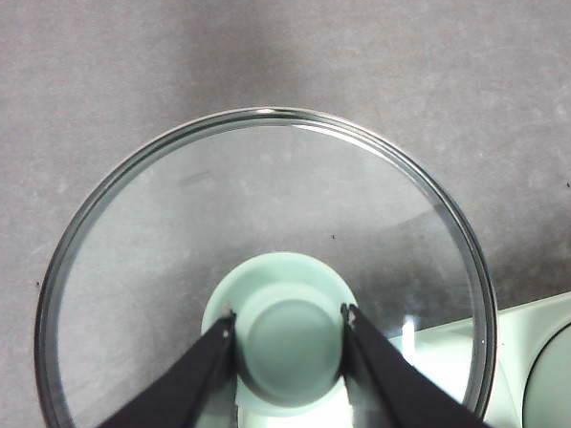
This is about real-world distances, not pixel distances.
the spot at 56,41 distance from the spot at 200,181:
175 mm
the spot at 531,214 observed depth:
386 mm
depth at the spot at 487,241:
377 mm
camera-to-spot at 504,317 distance:
306 mm
depth reading for the spot at 200,181:
362 mm
line length the spot at 504,317 to the spot at 176,240:
252 mm
